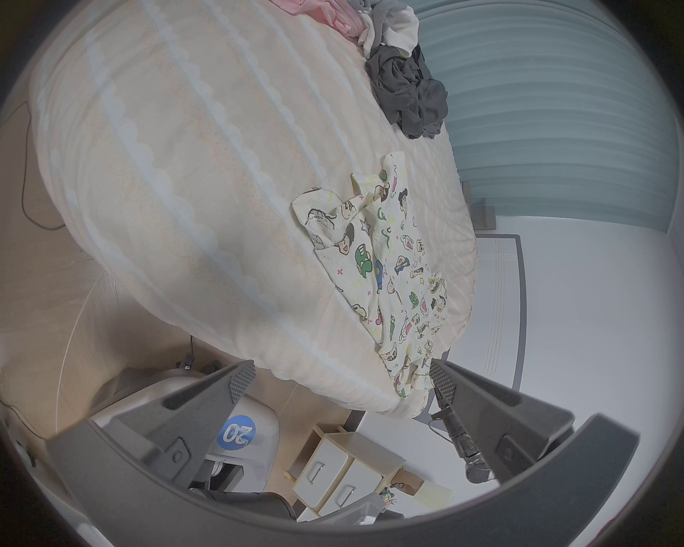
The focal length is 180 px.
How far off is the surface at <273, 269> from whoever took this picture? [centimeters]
From the viewpoint of this photo, the surface at <273, 269> is 17.4 cm away.
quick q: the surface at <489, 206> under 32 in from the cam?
no
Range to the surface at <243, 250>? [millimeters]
The distance from the camera to the surface at <243, 250> is 151 mm.
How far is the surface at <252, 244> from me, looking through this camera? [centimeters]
Along the camera's viewing axis, the surface at <252, 244> is 15.7 cm out.
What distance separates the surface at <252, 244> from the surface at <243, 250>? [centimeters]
The distance of the surface at <252, 244> from the surface at <243, 250> is about 1.1 cm.
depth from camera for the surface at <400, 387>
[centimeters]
The distance from the camera to the surface at <400, 387> is 42.0 cm.
